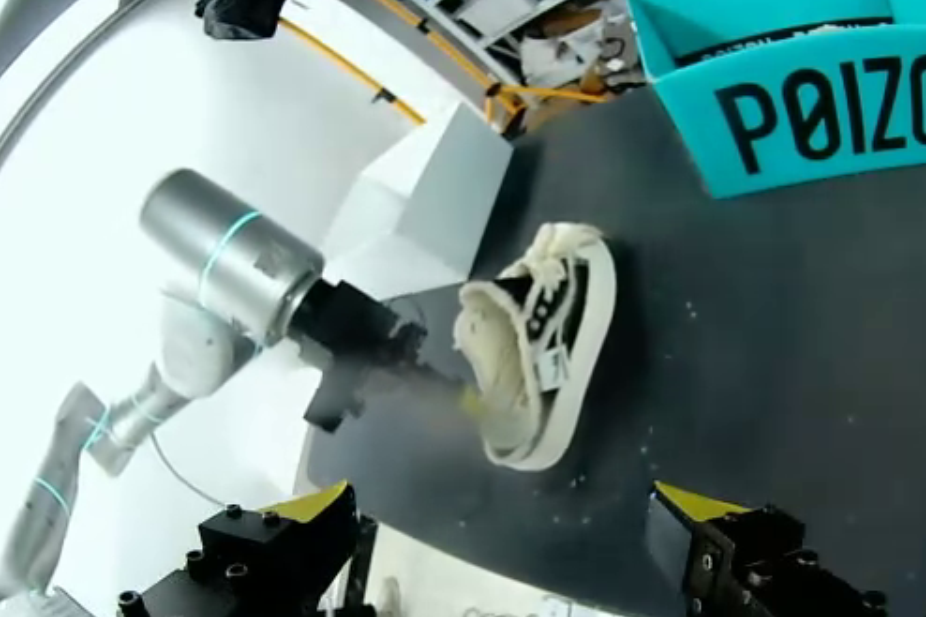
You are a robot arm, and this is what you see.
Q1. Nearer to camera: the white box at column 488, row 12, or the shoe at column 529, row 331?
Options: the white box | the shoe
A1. the shoe

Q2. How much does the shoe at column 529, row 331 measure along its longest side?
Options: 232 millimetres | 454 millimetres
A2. 232 millimetres

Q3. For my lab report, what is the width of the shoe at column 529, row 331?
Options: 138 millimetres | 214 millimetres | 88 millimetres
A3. 138 millimetres

